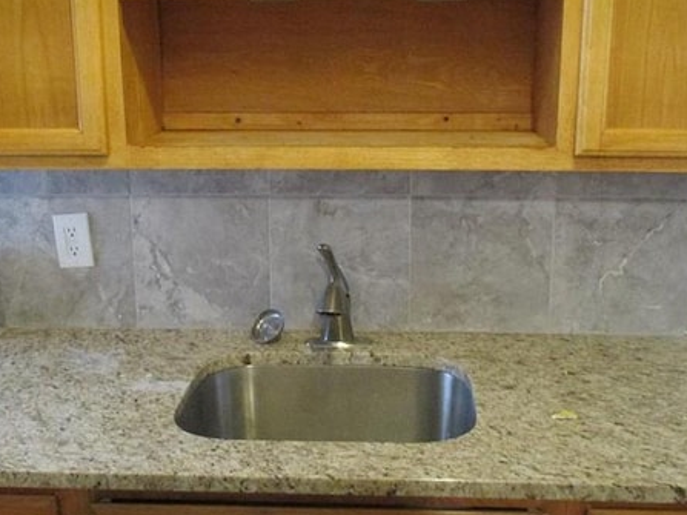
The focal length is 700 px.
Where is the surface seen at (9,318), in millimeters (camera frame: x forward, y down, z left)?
(1693, 149, 811)

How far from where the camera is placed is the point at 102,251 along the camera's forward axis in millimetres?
1652

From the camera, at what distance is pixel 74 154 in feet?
4.32

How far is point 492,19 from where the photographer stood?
1513mm

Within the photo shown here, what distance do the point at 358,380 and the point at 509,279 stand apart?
42 cm

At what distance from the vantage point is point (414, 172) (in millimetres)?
1581

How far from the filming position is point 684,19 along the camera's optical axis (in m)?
1.21

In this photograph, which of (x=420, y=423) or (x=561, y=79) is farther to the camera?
(x=420, y=423)

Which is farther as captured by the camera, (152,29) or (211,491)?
(152,29)

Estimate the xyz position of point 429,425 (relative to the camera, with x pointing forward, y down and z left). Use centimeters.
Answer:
(155, 36, -19)

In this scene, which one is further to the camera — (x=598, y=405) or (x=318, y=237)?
(x=318, y=237)

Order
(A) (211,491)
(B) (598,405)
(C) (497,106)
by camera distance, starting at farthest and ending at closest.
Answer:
1. (C) (497,106)
2. (B) (598,405)
3. (A) (211,491)

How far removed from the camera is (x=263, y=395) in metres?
1.57

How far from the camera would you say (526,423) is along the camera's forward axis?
4.09 feet

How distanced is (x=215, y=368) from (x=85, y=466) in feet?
1.45

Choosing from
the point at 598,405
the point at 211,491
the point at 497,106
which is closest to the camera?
the point at 211,491

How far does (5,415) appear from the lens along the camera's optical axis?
127 cm

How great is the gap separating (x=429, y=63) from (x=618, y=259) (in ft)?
2.04

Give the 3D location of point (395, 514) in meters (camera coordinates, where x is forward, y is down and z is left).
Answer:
(1.12, 0.40, -0.08)

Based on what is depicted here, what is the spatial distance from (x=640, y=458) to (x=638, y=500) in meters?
0.08

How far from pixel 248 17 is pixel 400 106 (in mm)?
398

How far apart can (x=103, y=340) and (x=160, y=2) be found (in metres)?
0.78

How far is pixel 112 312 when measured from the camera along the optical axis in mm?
1685
